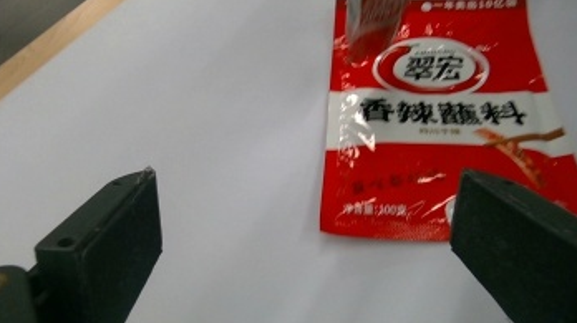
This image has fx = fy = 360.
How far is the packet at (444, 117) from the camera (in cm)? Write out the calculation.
Real size ≈ 15.4 cm
Opposite edges: (328, 120), (555, 116)
Size in the image = √((555 − 328)² + (120 − 116)²) = 227 px
Distance from the camera = focal length × real size / size in the image = 360 × 15.4 / 227 = 24.4 cm
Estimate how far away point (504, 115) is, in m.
0.24
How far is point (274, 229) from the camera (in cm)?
23.8
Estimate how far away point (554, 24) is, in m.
0.29
